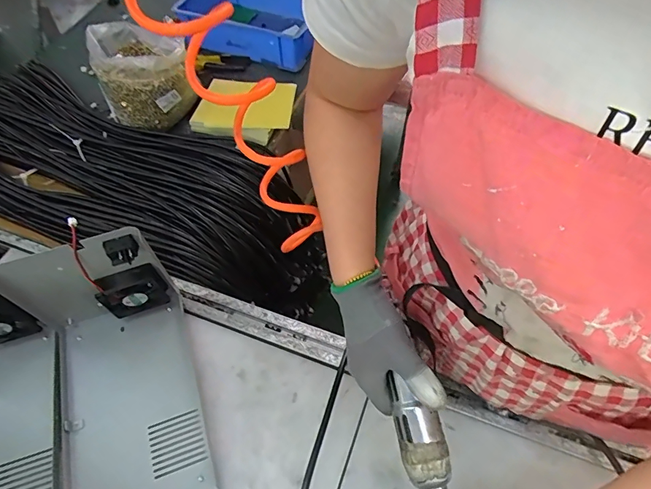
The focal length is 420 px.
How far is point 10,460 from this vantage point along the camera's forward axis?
1.597ft

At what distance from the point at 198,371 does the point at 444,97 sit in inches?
18.53

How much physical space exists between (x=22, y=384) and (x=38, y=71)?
0.555 m

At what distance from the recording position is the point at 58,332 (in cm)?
55.5

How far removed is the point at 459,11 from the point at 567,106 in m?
0.065

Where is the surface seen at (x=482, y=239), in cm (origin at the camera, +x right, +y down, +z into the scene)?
(8.7, -0.3, 23.5)

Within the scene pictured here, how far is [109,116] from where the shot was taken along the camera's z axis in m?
0.787

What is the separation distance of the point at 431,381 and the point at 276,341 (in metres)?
0.270

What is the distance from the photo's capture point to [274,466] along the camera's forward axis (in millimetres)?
501

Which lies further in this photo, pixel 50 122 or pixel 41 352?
pixel 50 122

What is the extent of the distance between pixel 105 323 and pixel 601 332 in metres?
0.572

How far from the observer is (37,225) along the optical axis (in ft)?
2.093

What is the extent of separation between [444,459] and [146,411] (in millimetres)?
356

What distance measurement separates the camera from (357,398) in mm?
537

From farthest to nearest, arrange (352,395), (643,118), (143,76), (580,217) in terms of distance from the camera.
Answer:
(143,76), (352,395), (580,217), (643,118)

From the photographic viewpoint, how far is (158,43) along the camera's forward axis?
83.4 cm

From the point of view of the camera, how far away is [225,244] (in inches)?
27.67

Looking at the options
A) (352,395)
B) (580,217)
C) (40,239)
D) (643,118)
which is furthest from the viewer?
(40,239)

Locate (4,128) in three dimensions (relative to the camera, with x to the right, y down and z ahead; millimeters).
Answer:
(-529, -192, 699)

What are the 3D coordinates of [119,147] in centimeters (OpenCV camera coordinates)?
(-35.3, -16.7, 72.6)

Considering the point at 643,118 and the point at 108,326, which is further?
the point at 108,326

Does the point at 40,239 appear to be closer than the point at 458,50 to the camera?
No

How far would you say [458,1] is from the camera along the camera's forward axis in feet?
0.621
